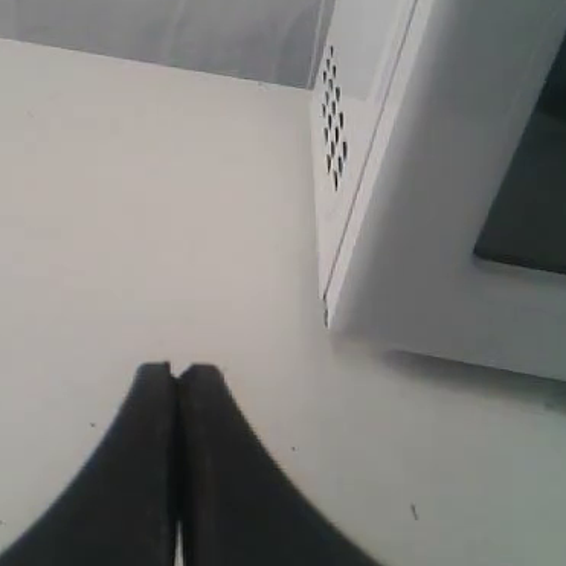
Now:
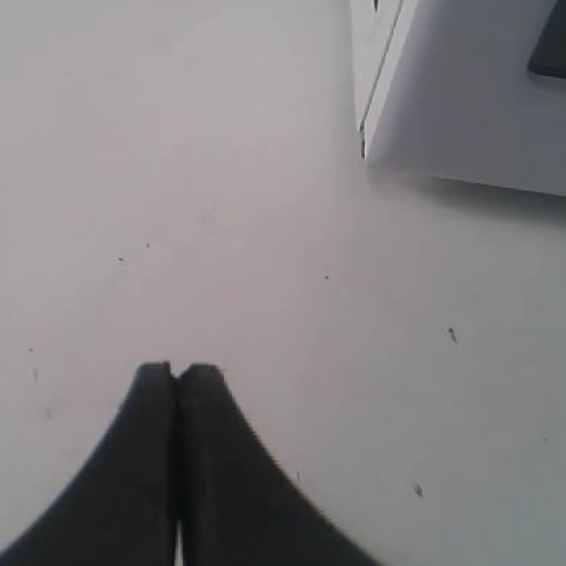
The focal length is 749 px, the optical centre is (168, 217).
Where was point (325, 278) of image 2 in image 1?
[290, 447]
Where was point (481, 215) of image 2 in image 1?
[439, 387]
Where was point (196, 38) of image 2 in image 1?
[171, 202]
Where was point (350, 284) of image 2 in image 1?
[313, 454]
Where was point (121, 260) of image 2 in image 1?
[90, 423]
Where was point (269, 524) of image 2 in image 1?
on the gripper
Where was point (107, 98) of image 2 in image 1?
[85, 258]
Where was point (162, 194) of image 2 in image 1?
[133, 356]
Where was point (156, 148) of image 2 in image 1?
[129, 309]
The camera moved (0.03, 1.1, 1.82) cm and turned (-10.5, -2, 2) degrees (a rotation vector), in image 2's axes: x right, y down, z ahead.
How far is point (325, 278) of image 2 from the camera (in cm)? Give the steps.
Same point in image 1: (290, 447)
Lens distortion: small
With the camera's turn undone = (290, 447) rotated by (10.5, 2, -2) degrees = (317, 300)
Parallax in y = 300 - 278 = 22 px
Pixels from centre = 300 - 217 = 83 px
Depth = (focal length · move down - pixels from centre · move ahead) / parallax = (749 · 1.1 - 83 · 1.82) / 22 = (823.9 - 151.06) / 22 = 672.84 / 22 = 30.6 cm
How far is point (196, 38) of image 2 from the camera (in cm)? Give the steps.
Same point in image 1: (171, 202)
Lens distortion: small
With the camera's turn undone = (171, 202) rotated by (10.5, 2, -2) degrees = (195, 62)
Parallax in y = 62 - 38 = 24 px
Pixels from centre = 62 - 217 = -155 px
Depth = (focal length · move down - pixels from centre · move ahead) / parallax = (749 · 1.1 - (-155) · 1.82) / 24 = (823.9 - (-282.1)) / 24 = 1106 / 24 = 46.1 cm
